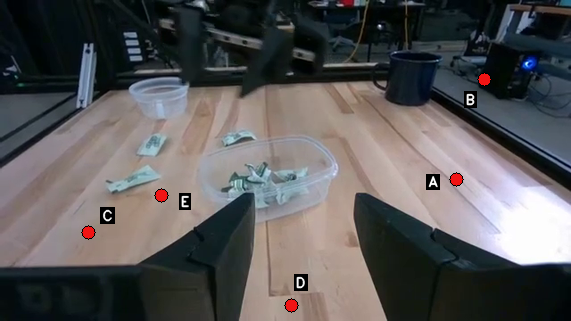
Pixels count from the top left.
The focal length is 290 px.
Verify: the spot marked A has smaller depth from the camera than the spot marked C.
No
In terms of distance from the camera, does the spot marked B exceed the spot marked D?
Yes
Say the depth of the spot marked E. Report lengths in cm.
34.3
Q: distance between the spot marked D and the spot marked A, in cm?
26.8
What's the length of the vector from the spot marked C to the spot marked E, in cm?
8.0
